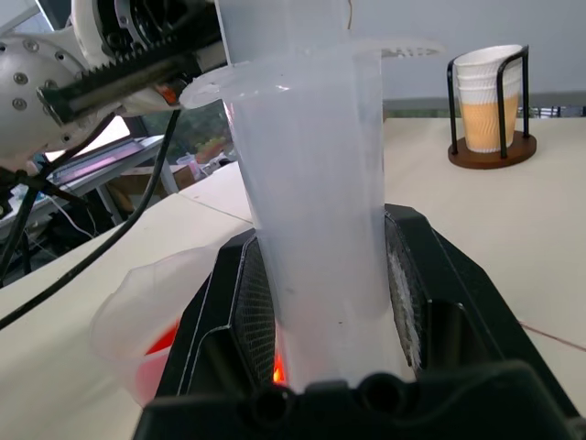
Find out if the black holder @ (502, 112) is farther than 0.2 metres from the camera Yes
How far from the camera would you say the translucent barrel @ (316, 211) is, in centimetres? 8.2 centimetres
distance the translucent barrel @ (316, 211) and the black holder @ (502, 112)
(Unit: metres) 0.466 metres
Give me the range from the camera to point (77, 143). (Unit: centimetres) 21.2 centimetres
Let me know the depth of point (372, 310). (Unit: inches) 3.5 inches
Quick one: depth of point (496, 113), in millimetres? 450 millimetres
